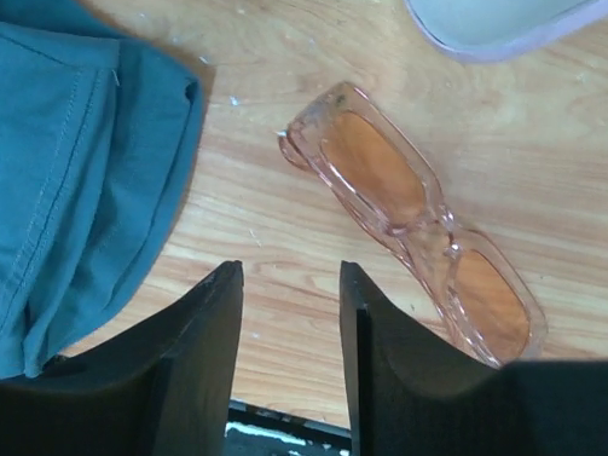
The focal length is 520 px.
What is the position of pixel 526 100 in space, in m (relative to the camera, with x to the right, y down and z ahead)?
(0.090, -0.051, 0.206)

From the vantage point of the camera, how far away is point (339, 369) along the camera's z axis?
25.4 cm

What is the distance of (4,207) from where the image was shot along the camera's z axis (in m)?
0.222

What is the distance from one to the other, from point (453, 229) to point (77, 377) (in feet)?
0.607

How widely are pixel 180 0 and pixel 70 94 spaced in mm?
59

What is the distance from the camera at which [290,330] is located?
250mm

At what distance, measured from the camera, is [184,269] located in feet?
0.810

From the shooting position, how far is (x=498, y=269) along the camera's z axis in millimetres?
229

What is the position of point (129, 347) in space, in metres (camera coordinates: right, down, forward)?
(-0.028, 0.019, 0.086)

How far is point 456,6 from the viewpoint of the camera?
0.181 m

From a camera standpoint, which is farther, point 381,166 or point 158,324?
point 381,166

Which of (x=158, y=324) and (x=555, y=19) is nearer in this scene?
(x=158, y=324)

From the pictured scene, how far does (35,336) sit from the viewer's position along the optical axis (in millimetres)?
240

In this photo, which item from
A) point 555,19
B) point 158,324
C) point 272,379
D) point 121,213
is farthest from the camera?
point 272,379

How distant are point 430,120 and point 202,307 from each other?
0.143 meters

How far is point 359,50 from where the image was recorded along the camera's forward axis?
0.681ft

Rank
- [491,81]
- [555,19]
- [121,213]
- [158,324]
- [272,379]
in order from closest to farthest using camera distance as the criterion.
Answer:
1. [158,324]
2. [555,19]
3. [491,81]
4. [121,213]
5. [272,379]

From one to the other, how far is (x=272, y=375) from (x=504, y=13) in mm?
189

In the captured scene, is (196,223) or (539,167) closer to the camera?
(539,167)

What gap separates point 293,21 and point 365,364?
0.535 ft

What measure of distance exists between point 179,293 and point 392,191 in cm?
11.2

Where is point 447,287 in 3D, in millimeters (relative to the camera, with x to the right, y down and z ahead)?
(65, 27, 234)

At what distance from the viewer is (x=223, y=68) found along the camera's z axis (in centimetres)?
21.6
